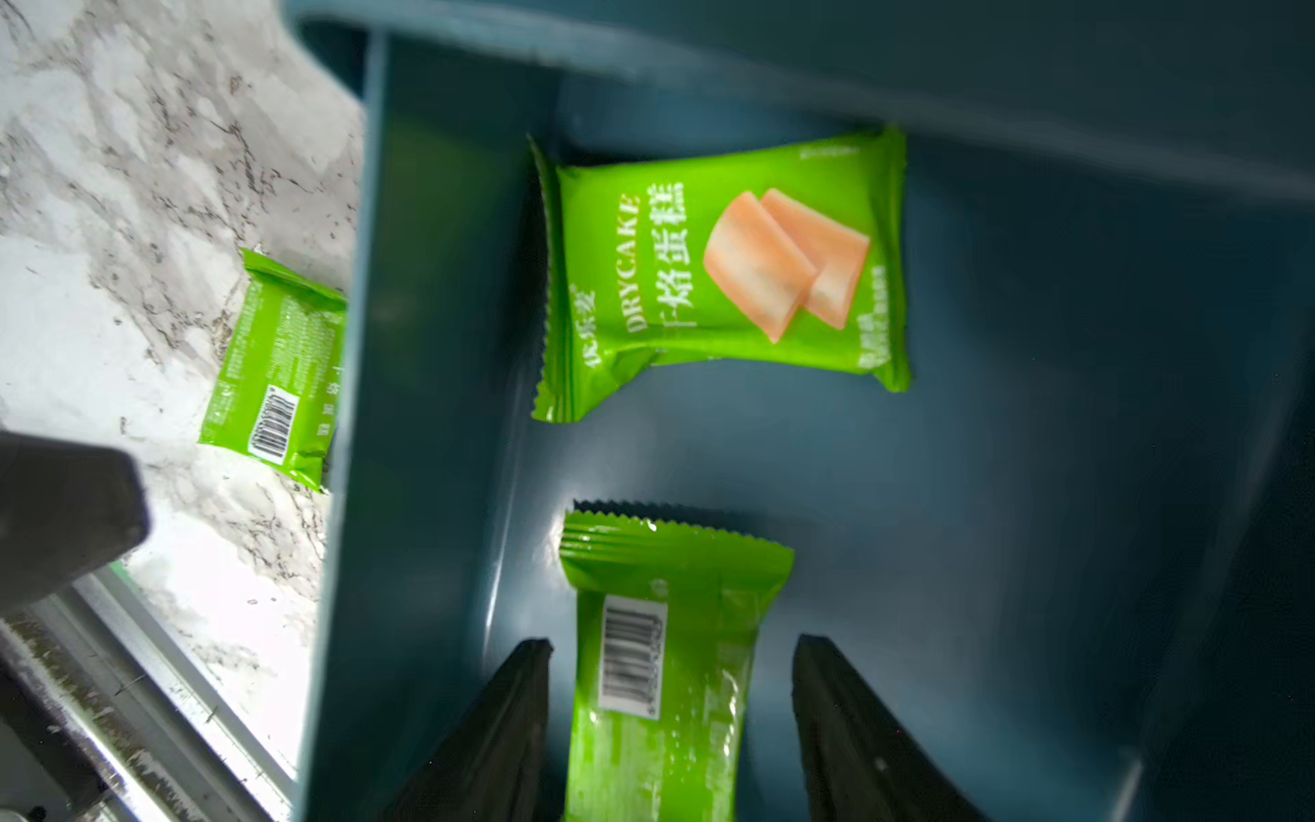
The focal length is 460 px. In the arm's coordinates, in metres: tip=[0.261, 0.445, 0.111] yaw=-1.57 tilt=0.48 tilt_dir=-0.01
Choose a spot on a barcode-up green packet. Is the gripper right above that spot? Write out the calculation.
Barcode-up green packet: pixel (661, 662)
Where the gripper would land: (663, 647)
Gap right in the image ≈ 0.000 m
Gap up in the image ≈ -0.003 m
Image right, in the arm's axes = (cos(yaw), sin(yaw)) = (cos(-1.57), sin(-1.57)) = (0.001, -1.000)
Image up, in the arm's axes = (-sin(yaw), cos(yaw)) = (1.000, 0.001)
Move = gap right × image right + gap up × image up = 0.000 × (0.001, -1.000) + (-0.003) × (1.000, 0.001) = (-0.003, 0.000) m
Target = tip + move = (0.261, 0.445) + (-0.003, 0.000) = (0.258, 0.445) m
Distance to move = √((-0.003)² + 0.000²) = 0.003 m
Lined up (within 0.02 m)? 0.003 < 0.02, so yes
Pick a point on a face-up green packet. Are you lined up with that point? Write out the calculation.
Face-up green packet: pixel (727, 262)
Where the gripper would land: (663, 647)
Gap right in the image ≈ 0.012 m
Gap up in the image ≈ 0.078 m
Image right, in the arm's axes = (cos(yaw), sin(yaw)) = (cos(-1.57), sin(-1.57)) = (0.001, -1.000)
Image up, in the arm's axes = (-sin(yaw), cos(yaw)) = (1.000, 0.001)
Move = gap right × image right + gap up × image up = 0.012 × (0.001, -1.000) + 0.078 × (1.000, 0.001) = (0.078, -0.012) m
Target = tip + move = (0.261, 0.445) + (0.078, -0.012) = (0.339, 0.433) m
Distance to move = √(0.078² + (-0.012)²) = 0.079 m
Lined up (within 0.02 m)? 0.079 ≥ 0.02, so no
